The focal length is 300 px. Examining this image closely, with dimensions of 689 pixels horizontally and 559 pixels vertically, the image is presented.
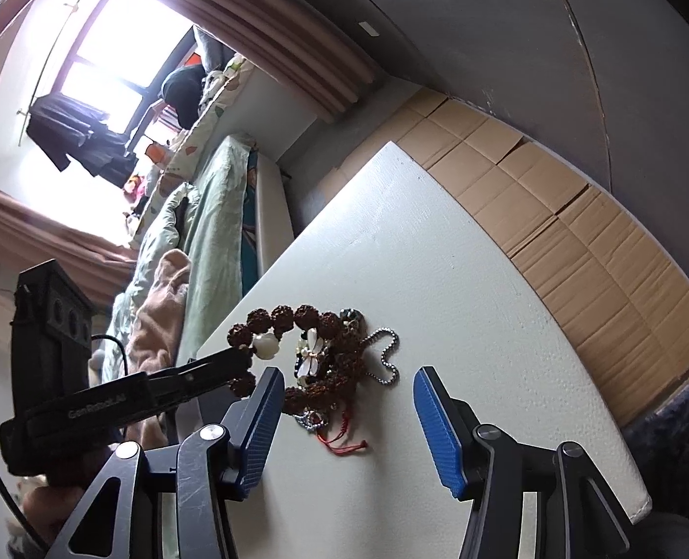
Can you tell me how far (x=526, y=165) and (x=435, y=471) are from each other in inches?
29.86

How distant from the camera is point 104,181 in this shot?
1.926 m

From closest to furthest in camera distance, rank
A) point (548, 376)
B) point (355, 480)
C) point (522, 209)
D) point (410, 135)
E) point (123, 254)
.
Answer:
point (548, 376)
point (355, 480)
point (522, 209)
point (410, 135)
point (123, 254)

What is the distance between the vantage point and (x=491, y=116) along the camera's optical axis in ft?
2.548

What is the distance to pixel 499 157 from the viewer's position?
2.315 ft

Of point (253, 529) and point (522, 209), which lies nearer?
point (253, 529)

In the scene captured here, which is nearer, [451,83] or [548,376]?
[548,376]

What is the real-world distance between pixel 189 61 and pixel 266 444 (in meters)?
2.647

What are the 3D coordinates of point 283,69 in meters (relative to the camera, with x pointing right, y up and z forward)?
(-0.293, 1.024, 1.191)

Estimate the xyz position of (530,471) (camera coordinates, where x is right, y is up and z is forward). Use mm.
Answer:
(51, -51, 58)

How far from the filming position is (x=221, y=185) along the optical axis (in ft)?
3.147

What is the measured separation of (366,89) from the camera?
1.409 metres

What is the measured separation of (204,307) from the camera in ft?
1.825

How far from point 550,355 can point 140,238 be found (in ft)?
7.425

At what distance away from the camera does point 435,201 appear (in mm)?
215

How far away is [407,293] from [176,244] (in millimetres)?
885

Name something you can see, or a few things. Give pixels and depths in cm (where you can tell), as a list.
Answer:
- white butterfly pendant (314, 352): 20.2 cm
- red cord (363, 444)
- silver ball chain (383, 355)

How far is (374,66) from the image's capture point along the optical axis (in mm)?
1342
